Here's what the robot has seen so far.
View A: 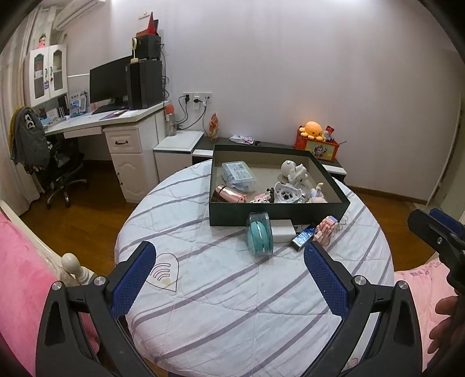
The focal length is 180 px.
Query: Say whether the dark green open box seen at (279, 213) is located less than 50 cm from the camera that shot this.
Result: yes
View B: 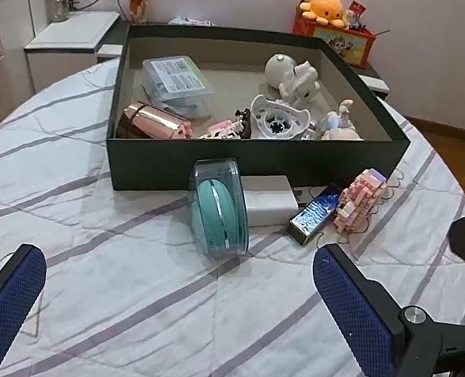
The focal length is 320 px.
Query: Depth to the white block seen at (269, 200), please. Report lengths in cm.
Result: I'd say 25.3 cm.
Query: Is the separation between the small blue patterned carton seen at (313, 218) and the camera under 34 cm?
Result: yes
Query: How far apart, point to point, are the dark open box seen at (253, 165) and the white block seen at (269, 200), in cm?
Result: My estimate is 3.2 cm.
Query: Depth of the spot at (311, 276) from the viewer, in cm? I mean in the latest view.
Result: 23.5 cm from the camera.
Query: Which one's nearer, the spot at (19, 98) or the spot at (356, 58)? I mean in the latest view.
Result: The spot at (19, 98) sits closer.
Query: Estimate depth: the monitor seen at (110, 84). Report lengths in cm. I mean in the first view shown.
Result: I'd estimate 109.6 cm.
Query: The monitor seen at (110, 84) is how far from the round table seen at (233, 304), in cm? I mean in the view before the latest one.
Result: My estimate is 173.2 cm.
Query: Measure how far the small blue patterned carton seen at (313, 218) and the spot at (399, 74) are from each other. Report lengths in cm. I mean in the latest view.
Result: Somewhere around 170.1 cm.
